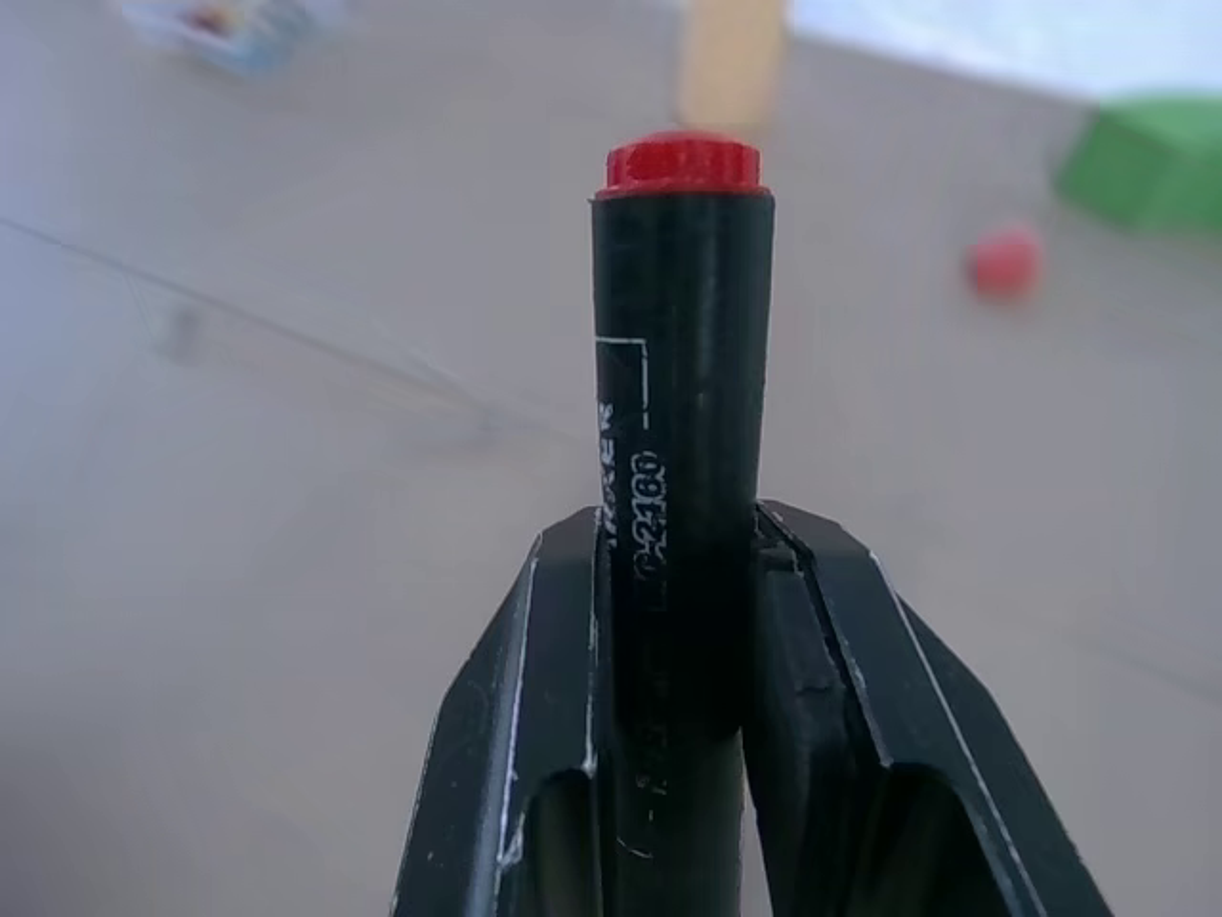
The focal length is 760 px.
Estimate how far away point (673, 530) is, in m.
0.076
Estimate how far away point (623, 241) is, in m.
0.072
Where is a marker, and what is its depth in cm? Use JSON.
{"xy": [684, 205], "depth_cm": 7.0}
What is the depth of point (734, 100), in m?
0.445
